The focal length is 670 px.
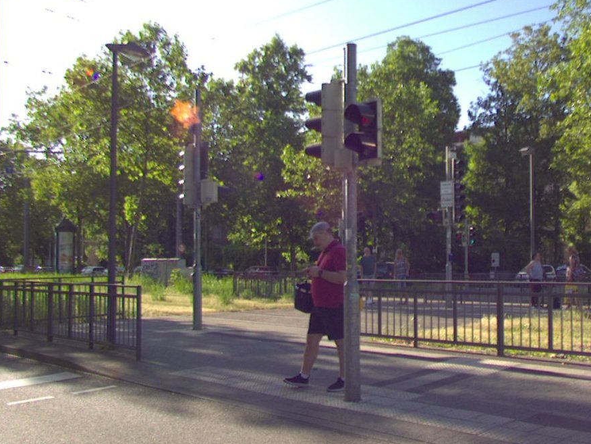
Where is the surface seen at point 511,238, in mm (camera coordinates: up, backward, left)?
(-1221, -50701, -16837)

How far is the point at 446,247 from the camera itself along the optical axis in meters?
45.3

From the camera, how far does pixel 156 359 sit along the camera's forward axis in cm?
1039

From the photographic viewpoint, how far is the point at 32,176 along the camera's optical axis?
58032 mm

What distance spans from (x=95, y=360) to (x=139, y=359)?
1322 millimetres

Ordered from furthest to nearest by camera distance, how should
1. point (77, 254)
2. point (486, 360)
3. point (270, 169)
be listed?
point (77, 254) → point (270, 169) → point (486, 360)

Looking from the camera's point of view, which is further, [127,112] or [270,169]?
[270,169]

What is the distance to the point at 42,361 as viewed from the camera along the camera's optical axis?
10600mm

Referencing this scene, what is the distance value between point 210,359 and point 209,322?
648 cm

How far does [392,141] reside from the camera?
34.1m

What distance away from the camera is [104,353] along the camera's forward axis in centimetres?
1049

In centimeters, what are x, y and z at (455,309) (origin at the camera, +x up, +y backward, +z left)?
(-118, -910, -222)

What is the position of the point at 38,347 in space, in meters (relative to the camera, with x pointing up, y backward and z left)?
(-2.10, -12.17, 4.38)

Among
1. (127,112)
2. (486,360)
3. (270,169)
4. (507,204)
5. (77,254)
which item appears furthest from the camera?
(77,254)

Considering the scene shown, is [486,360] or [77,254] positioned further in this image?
[77,254]

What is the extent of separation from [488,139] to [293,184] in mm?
28937

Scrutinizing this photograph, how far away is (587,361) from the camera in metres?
7.74

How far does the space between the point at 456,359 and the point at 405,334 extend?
141cm

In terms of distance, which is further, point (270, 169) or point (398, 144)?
point (270, 169)

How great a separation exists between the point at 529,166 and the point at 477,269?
1150 inches

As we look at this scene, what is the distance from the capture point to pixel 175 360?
10.3 metres

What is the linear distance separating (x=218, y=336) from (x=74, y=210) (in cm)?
4384

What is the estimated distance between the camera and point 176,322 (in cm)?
1689
